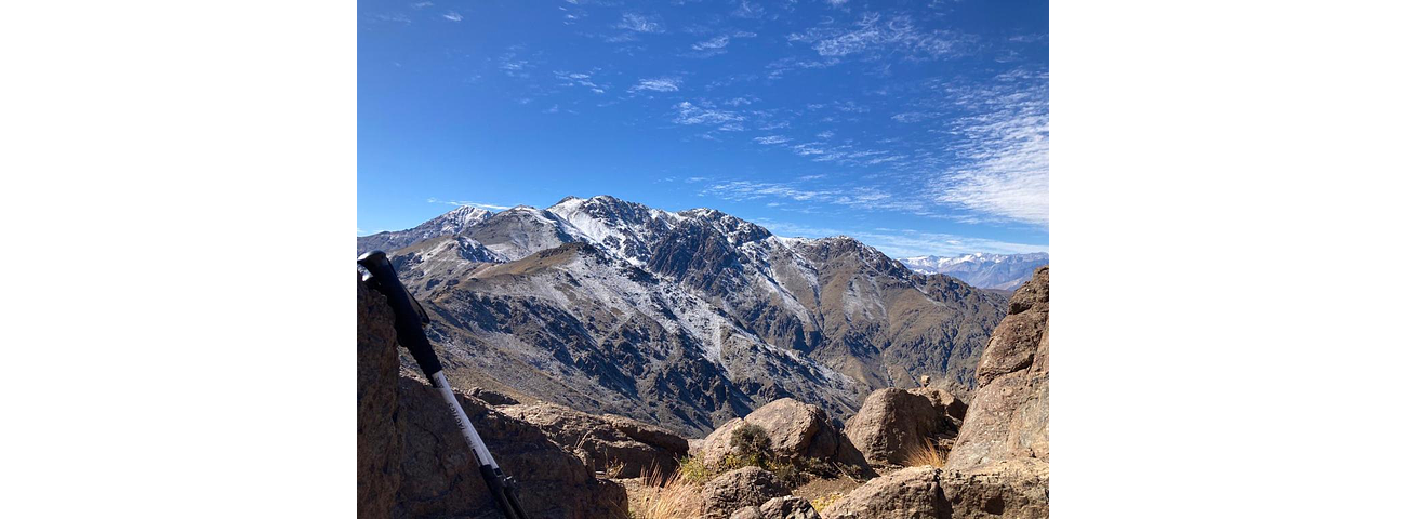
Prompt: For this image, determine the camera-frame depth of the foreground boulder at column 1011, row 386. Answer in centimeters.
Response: 384.5 cm from the camera.

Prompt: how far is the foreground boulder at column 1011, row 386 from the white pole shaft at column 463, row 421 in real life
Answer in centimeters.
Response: Estimated: 272.3 cm.

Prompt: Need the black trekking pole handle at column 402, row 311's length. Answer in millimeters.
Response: Roughly 335 mm.

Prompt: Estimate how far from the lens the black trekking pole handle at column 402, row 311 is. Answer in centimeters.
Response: Close to 194.9 cm.

